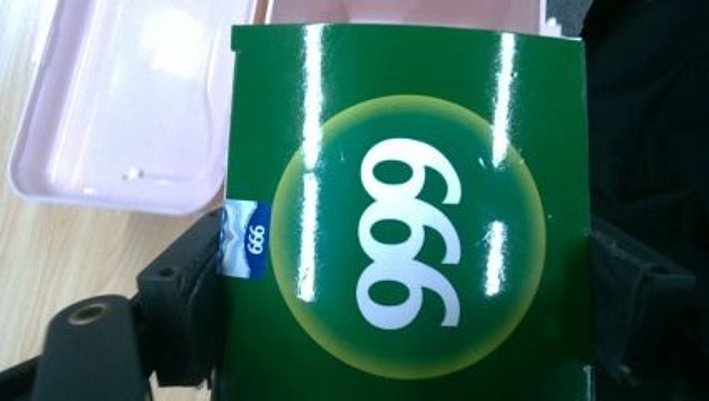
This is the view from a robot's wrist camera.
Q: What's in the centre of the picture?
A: A green box with 999 on it
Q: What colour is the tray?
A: The tray is pale pink.
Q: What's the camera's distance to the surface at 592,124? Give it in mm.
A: The depth is 309 mm.
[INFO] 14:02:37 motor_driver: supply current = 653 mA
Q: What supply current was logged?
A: 653 mA
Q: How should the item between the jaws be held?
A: Grip it gently by its sides so that it doesn't get crushed.
